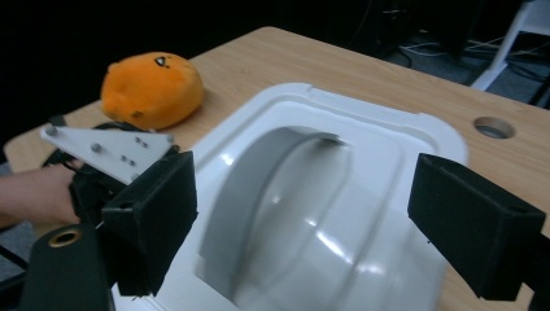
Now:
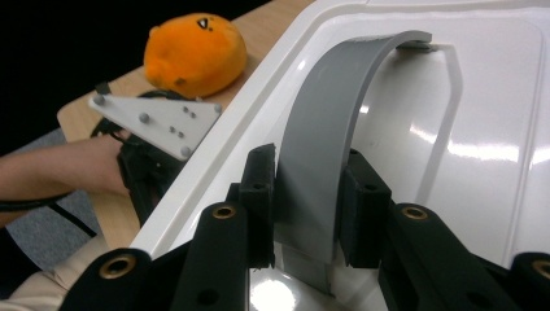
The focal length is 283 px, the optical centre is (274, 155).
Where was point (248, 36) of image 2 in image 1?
[206, 73]
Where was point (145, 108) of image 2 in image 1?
[98, 138]
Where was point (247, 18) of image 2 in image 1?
[206, 56]
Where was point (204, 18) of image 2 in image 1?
[161, 57]
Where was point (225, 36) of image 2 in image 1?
[181, 73]
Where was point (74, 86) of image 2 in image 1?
[27, 118]
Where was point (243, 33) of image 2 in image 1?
[201, 69]
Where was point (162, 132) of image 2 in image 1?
[113, 161]
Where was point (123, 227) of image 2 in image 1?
hidden
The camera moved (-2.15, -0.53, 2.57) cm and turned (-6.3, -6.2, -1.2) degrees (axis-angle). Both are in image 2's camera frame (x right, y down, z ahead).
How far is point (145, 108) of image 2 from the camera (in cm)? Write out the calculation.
In image 1: (98, 138)
Lens distortion: small
Without the rotation = (98, 138) rotated by (6.3, 6.2, 1.2) degrees = (137, 105)
Shift in x = 137 - 145 = -8 px, too small to triangulate
Estimated depth ≈ 19.6 cm
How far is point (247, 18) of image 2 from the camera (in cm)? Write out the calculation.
In image 1: (206, 56)
Lens distortion: small
Without the rotation = (206, 56) rotated by (6.3, 6.2, 1.2) degrees = (238, 21)
Shift in x = 238 - 247 = -9 px, too small to triangulate
Estimated depth ≈ 58.8 cm
